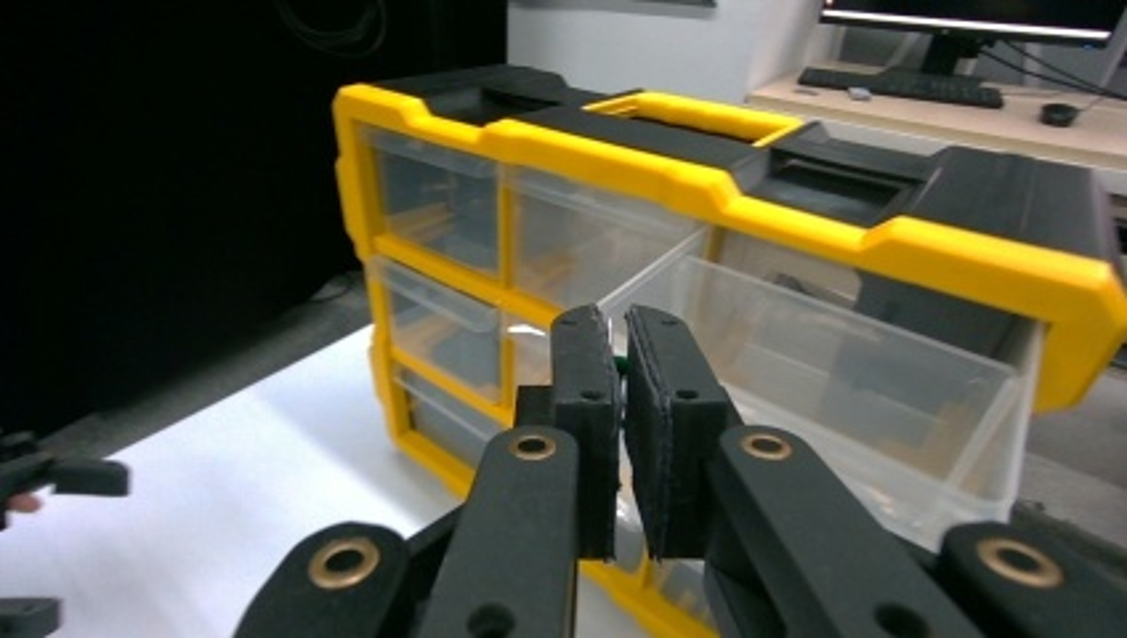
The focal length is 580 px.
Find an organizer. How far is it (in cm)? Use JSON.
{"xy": [897, 299], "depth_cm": 21.5}
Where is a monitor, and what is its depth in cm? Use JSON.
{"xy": [1077, 33], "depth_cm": 131.6}
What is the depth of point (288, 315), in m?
1.644
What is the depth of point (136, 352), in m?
1.261
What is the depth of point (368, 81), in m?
1.450
